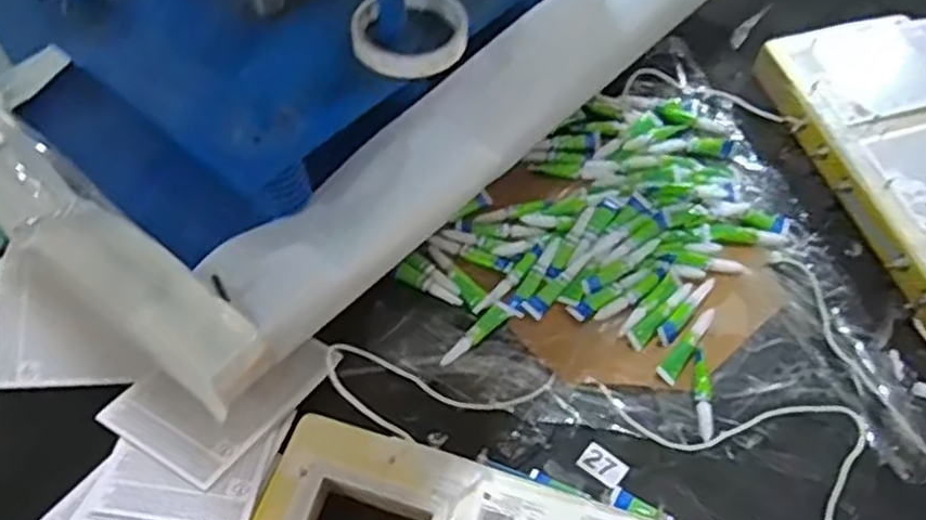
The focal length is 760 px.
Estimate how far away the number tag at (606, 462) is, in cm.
60.9
